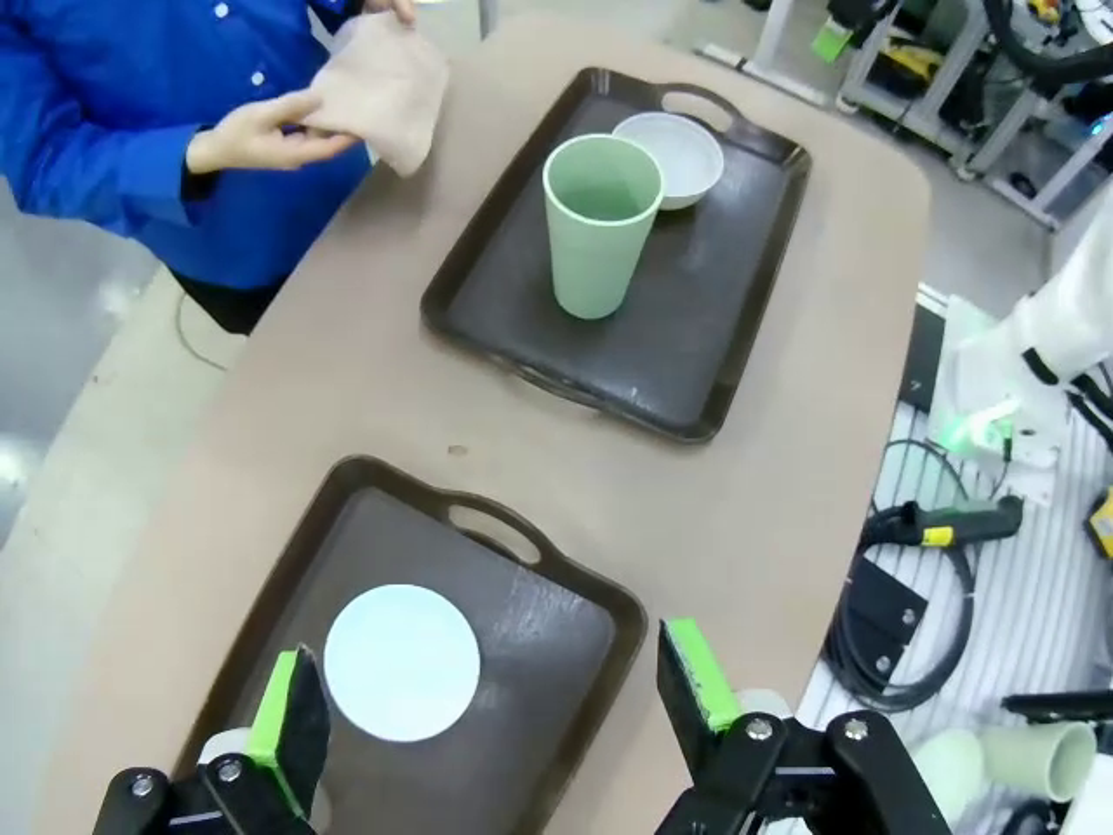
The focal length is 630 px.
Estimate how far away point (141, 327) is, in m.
1.536
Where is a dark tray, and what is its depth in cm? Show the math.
Position in the image: (663, 364)
Edges: (492, 190), (769, 294)
Span in pixels = √((769 − 492)² + (294 − 190)²) = 296 px
Actual span ≈ 28.5 cm
Depth = focal length × actual span ÷ span in pixels = 630 × 28.5 ÷ 296 = 60.7 cm
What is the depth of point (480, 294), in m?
0.575
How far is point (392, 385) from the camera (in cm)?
55.1
